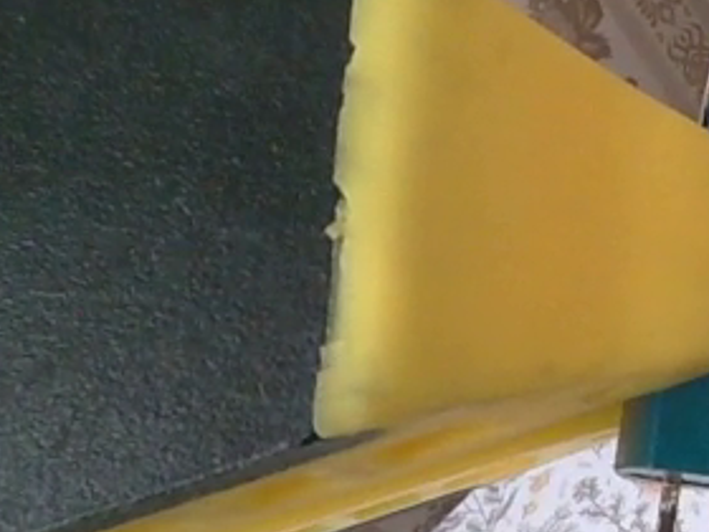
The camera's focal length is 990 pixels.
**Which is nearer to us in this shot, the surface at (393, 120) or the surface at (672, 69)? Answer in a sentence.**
Between the surface at (393, 120) and the surface at (672, 69), the one more in the foreground is the surface at (393, 120).

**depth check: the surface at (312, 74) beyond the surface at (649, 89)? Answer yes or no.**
no

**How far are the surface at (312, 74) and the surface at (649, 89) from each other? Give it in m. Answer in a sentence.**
The direct distance between the surface at (312, 74) and the surface at (649, 89) works out to 0.678 m.

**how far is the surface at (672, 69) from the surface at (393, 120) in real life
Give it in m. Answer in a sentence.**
In the real scene, the surface at (393, 120) and the surface at (672, 69) are separated by 0.686 m, point to point.

